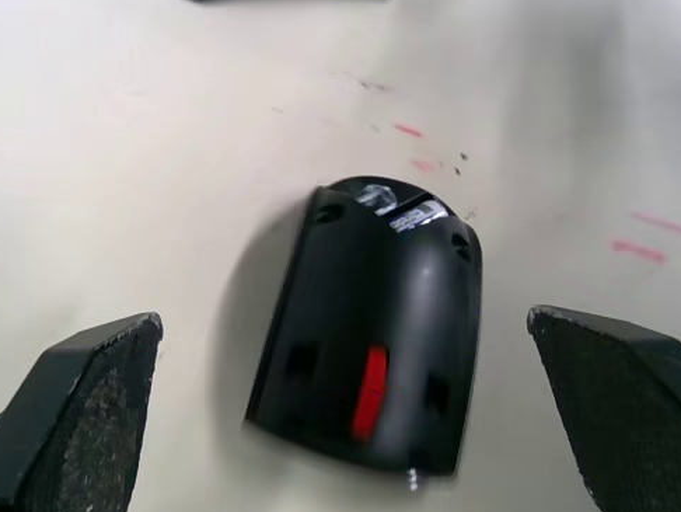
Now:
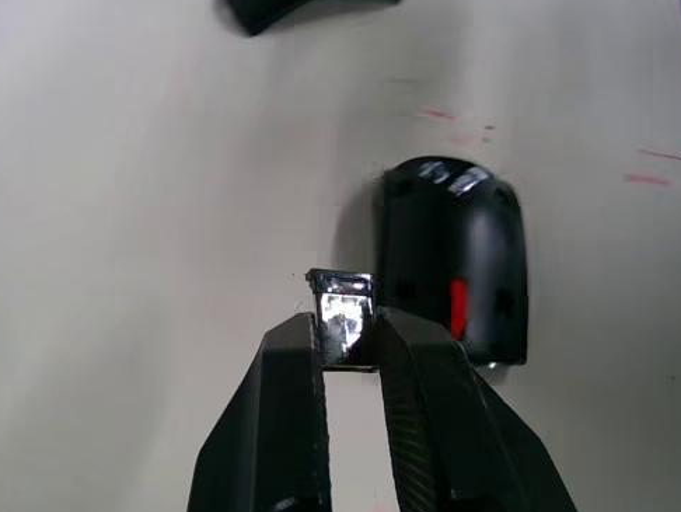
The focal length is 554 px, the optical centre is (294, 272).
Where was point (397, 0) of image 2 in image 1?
out of view
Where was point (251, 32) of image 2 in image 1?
out of view
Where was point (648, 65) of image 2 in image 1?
[658, 115]
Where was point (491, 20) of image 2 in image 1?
[486, 33]
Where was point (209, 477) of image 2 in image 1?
on the gripper
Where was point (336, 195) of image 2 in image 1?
[254, 209]
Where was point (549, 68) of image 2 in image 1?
[545, 99]
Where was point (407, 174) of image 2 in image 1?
[341, 195]
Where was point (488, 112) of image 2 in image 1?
[464, 138]
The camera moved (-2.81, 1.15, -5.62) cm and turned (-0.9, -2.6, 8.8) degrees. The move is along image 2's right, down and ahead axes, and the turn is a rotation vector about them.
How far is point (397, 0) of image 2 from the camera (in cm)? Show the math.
Same point in image 1: out of view, so can't triangulate
Estimated depth: about 33.2 cm
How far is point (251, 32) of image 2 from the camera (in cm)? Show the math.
Same point in image 1: out of view, so can't triangulate
Estimated depth: about 31.2 cm
